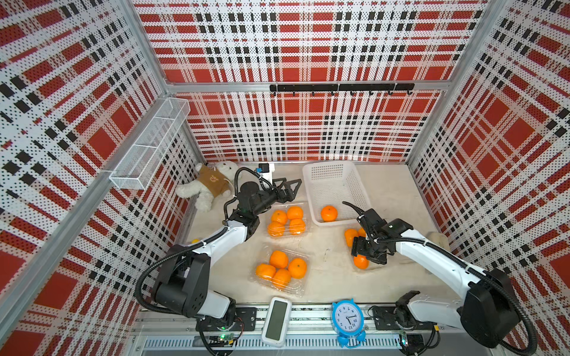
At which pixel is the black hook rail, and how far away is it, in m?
(293, 88), 0.893 m
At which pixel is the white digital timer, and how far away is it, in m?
(275, 327), 0.695 m
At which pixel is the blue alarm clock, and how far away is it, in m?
(348, 316), 0.729 m
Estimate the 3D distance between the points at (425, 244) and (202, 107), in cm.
101.9
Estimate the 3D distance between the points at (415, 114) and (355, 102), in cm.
30.6
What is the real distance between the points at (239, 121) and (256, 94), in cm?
17.8
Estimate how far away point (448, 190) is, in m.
0.97
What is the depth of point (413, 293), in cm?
67.2
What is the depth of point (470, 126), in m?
0.84
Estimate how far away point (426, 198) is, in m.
1.13
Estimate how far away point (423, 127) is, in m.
1.09
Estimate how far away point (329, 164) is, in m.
1.09
